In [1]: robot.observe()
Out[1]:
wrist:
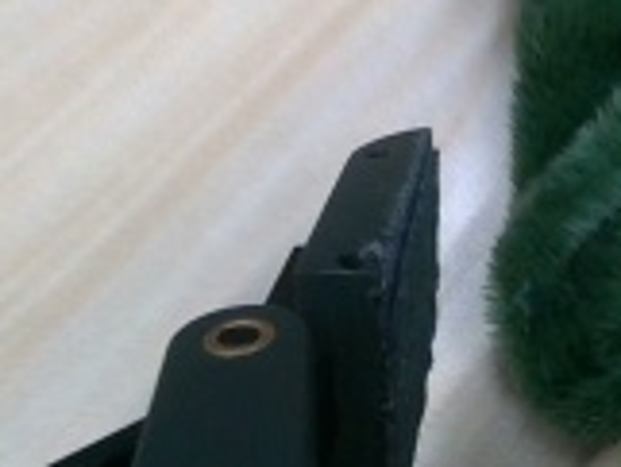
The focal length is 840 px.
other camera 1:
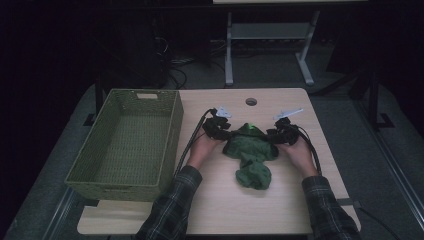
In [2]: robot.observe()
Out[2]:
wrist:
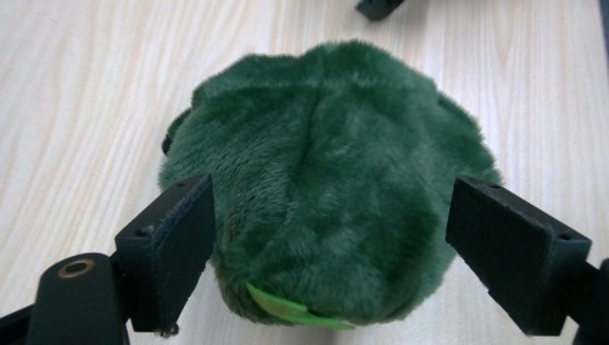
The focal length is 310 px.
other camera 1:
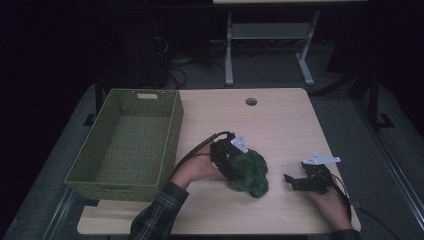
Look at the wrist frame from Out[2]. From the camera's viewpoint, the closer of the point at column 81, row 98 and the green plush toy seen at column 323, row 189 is the green plush toy seen at column 323, row 189.
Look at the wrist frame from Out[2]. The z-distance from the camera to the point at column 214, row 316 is 0.166 m.
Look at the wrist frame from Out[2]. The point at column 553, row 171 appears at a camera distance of 0.184 m.
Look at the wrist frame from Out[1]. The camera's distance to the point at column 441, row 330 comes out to 0.138 m.
